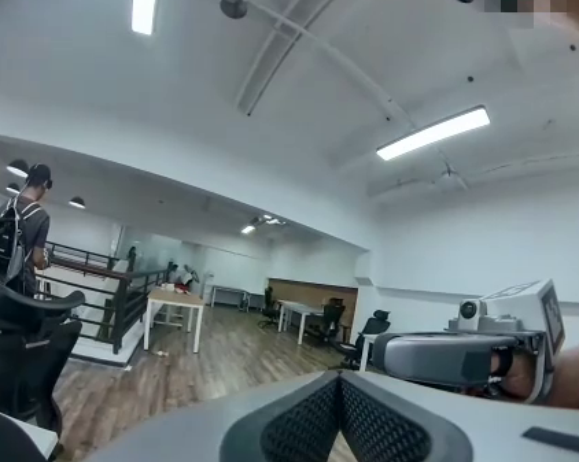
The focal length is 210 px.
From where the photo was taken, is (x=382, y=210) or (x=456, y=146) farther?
(x=382, y=210)

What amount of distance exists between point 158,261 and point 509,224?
28.142 feet

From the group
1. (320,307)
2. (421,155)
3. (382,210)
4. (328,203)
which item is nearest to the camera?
(421,155)

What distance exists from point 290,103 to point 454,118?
1.922 meters

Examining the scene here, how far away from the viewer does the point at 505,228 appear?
5.656ft

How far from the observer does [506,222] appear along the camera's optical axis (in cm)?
172.3

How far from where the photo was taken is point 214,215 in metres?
6.421

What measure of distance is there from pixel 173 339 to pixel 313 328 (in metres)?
2.779

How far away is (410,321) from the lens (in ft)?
8.414

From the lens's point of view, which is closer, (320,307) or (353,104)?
(353,104)

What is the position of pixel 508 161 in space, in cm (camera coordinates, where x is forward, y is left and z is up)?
(166.6, -263.9, 106.5)

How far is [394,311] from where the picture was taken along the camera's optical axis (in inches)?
113.92

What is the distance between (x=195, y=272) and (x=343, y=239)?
5.402m

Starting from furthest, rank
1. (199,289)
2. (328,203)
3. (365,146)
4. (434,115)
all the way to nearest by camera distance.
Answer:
(199,289) → (328,203) → (365,146) → (434,115)

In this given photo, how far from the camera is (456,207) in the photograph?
8.073 ft

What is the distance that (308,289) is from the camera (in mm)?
5361

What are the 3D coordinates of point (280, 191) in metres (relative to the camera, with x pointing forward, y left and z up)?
(2.975, 0.131, 0.565)

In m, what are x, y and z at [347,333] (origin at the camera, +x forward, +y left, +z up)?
(3.470, -1.072, -1.974)

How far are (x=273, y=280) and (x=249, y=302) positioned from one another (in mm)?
1145

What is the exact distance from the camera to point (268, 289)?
18.745 ft

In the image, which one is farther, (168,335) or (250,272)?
(250,272)

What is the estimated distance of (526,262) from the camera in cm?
137.8

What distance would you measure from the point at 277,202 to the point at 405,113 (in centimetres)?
190.1
